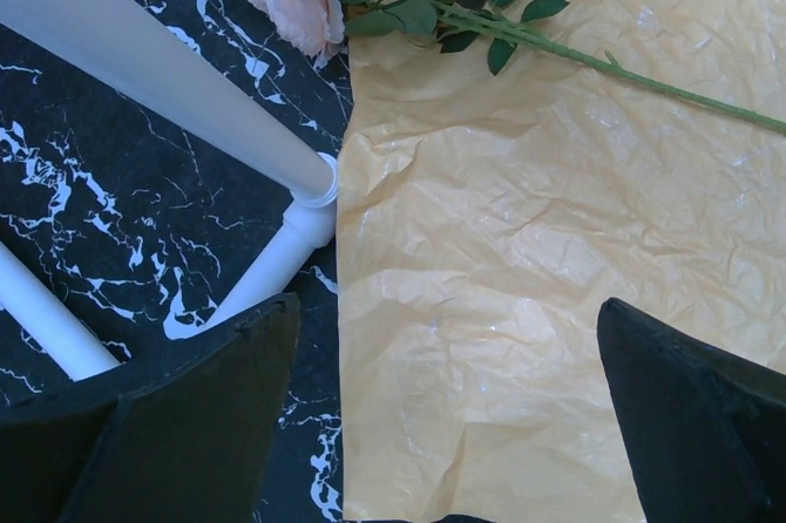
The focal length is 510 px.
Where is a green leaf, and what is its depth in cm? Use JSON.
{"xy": [544, 7], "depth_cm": 32.5}
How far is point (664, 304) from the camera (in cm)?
30.7
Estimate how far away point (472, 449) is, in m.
0.312
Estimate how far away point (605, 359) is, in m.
0.141
